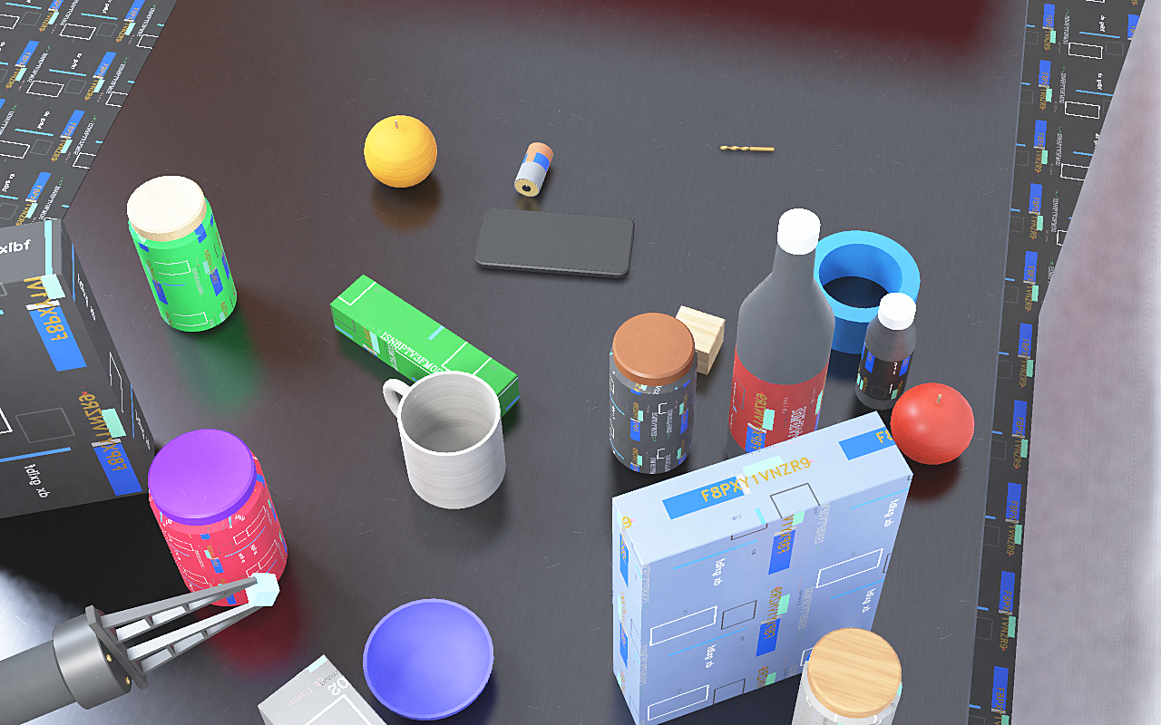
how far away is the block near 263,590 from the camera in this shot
roughly 3.9 ft

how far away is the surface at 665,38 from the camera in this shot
roughly 5.8 ft

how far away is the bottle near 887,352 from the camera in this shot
roughly 4.6 ft

